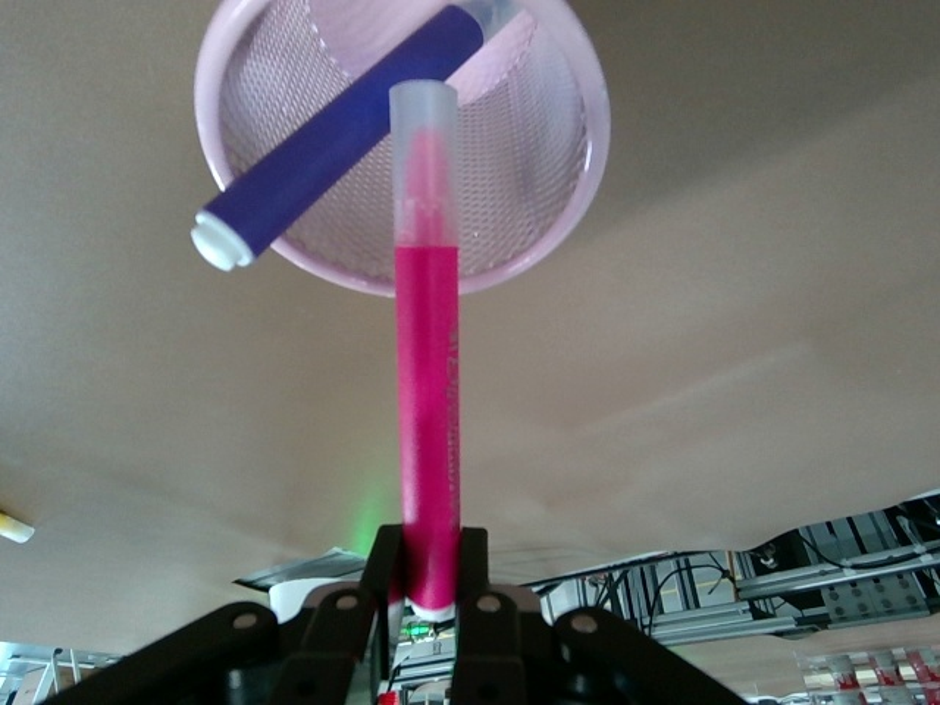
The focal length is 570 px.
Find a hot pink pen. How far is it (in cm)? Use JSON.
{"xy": [422, 103], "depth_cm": 11.4}
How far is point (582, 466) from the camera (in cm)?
46.7
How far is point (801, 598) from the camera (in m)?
1.172
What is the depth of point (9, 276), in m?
0.283
